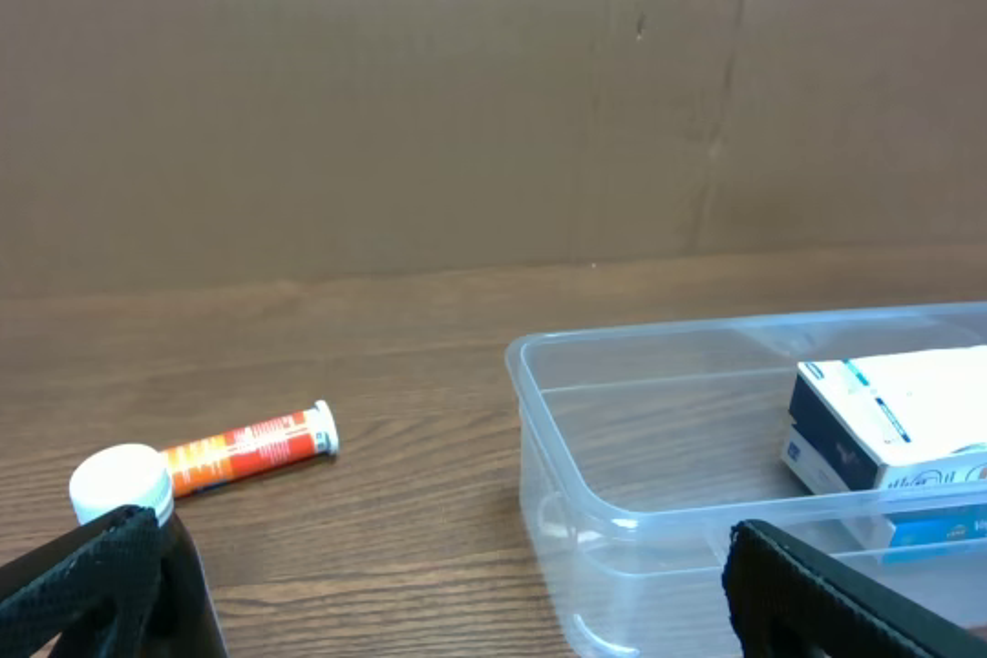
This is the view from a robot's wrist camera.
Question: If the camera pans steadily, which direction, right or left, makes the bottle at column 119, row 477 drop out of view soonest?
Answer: right

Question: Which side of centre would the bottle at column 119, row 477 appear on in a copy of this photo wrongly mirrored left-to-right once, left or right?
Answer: right

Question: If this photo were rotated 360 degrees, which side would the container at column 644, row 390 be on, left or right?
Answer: right

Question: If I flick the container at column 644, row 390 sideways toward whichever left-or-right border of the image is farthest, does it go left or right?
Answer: left

